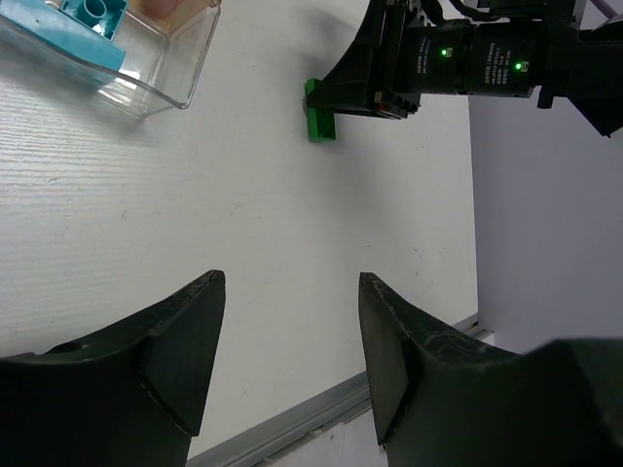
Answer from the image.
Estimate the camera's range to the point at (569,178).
roughly 67.1 centimeters
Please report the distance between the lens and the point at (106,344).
roughly 7.7 centimeters
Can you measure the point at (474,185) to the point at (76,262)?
roughly 74.2 centimeters
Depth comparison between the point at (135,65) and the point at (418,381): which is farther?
the point at (135,65)
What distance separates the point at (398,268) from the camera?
roughly 54.0 centimeters
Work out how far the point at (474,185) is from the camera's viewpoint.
roughly 78.5 centimeters
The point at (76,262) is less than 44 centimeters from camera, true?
yes
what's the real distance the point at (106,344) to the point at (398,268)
roughly 49.5 centimeters
